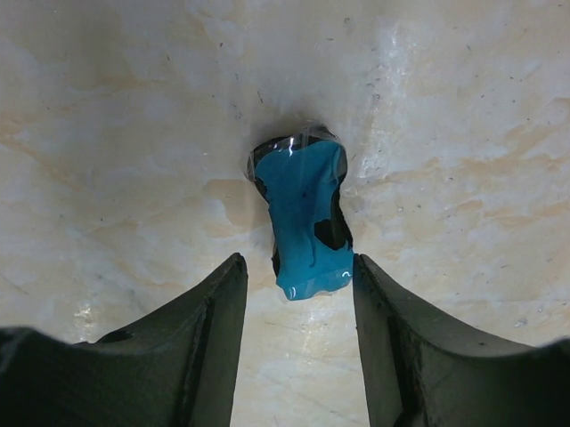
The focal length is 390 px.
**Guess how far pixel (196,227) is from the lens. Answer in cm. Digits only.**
17.2

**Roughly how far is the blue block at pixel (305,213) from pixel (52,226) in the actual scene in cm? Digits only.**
10.7

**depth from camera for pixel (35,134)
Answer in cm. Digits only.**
14.2

